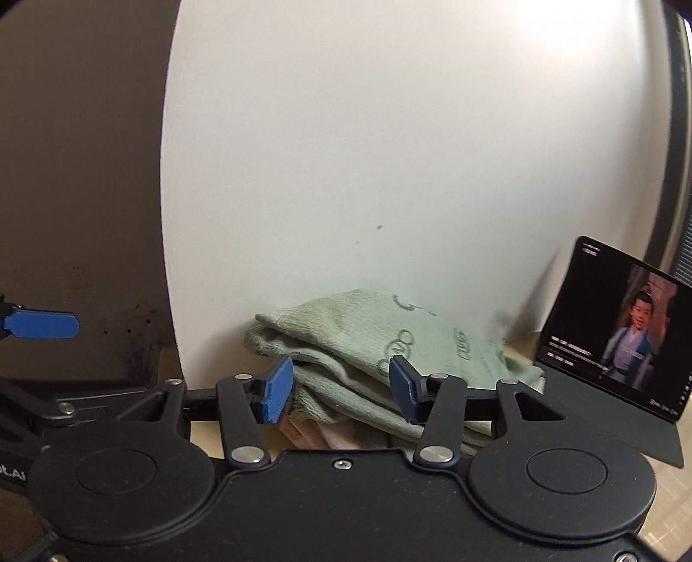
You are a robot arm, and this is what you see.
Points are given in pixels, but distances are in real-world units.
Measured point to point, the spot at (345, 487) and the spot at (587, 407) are 0.39 metres apart.
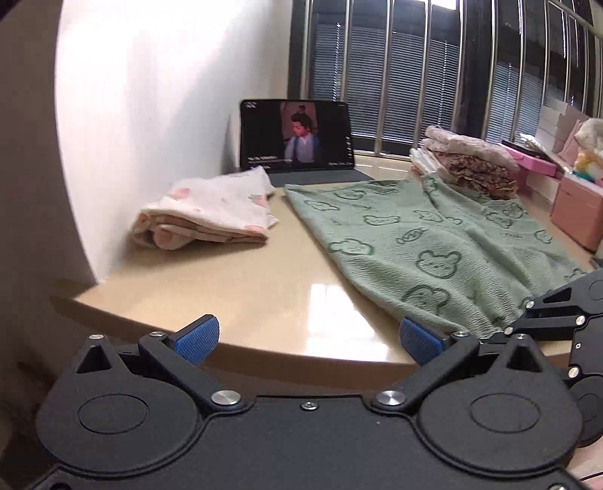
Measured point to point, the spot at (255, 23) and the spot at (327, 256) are 0.67 metres apart.
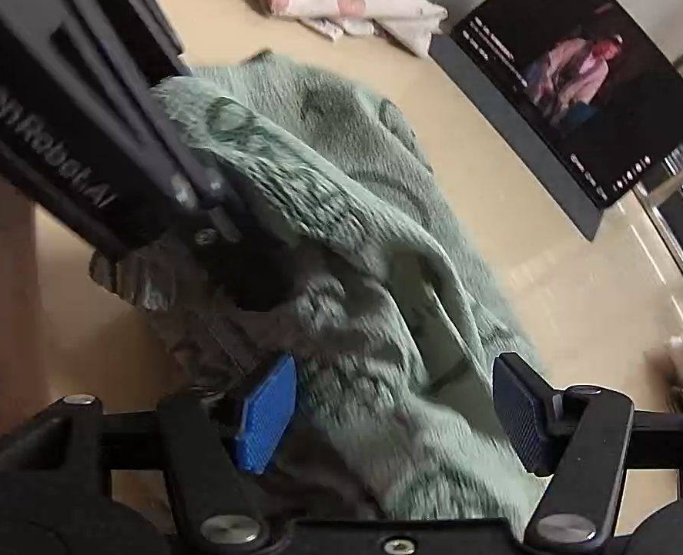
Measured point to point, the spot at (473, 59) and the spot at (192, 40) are 0.40 metres apart.
